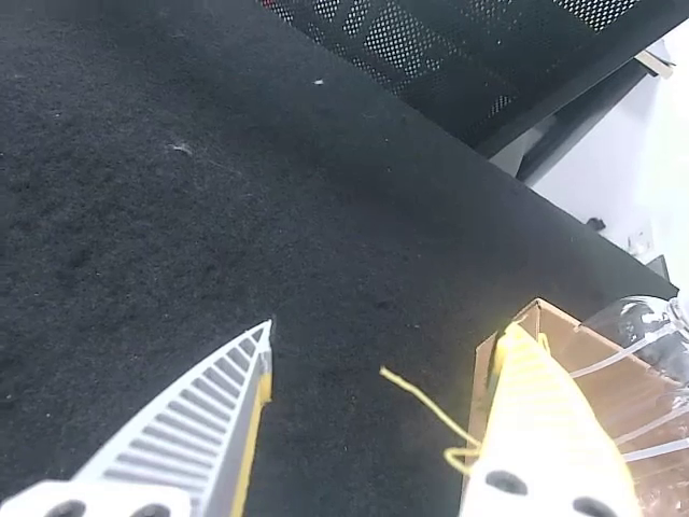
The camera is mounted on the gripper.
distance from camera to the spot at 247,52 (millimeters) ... 360
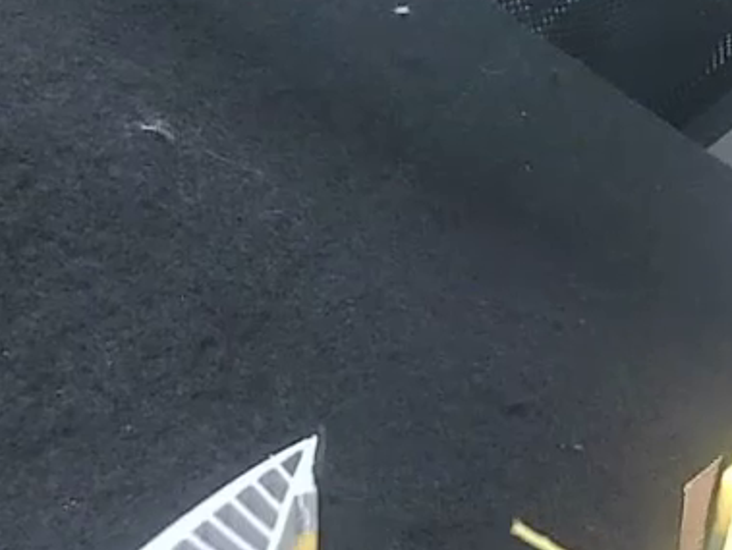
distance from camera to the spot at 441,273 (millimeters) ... 289
